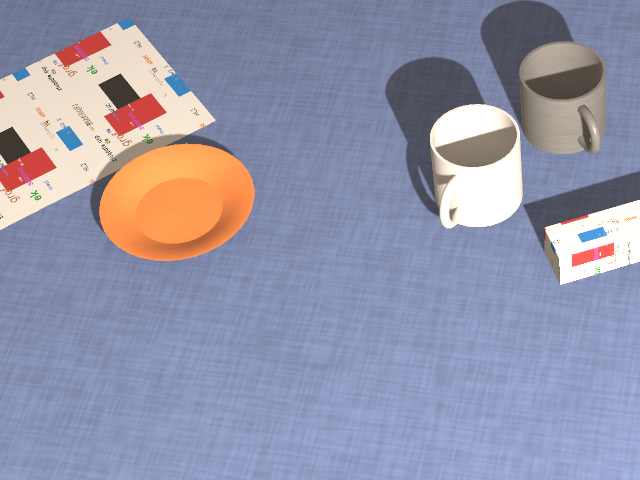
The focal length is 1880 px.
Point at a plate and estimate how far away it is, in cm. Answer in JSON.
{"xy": [176, 202], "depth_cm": 197.8}
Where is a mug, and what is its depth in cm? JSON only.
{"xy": [560, 81], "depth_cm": 200.5}
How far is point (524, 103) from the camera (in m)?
1.948
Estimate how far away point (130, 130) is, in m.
2.062
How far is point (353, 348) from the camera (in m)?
1.830
